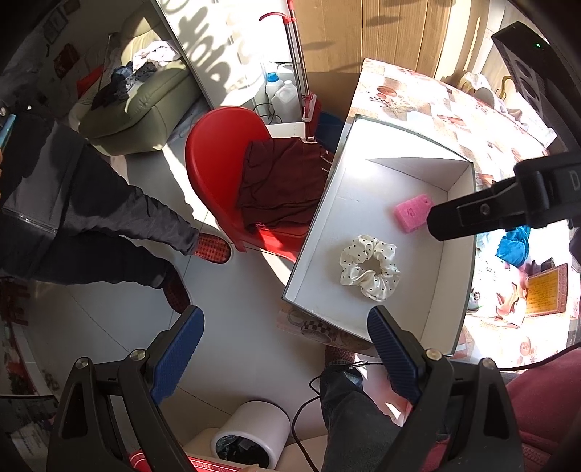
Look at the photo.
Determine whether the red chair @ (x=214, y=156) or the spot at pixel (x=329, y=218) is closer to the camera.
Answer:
spot at pixel (x=329, y=218)
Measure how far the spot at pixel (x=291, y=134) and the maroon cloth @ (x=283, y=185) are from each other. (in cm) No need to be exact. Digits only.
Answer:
35
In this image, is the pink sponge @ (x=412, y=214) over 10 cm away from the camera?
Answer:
Yes
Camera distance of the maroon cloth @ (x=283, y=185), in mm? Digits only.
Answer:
645
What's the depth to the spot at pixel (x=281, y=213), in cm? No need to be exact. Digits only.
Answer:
63
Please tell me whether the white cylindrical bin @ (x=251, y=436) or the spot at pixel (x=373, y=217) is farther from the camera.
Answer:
white cylindrical bin @ (x=251, y=436)
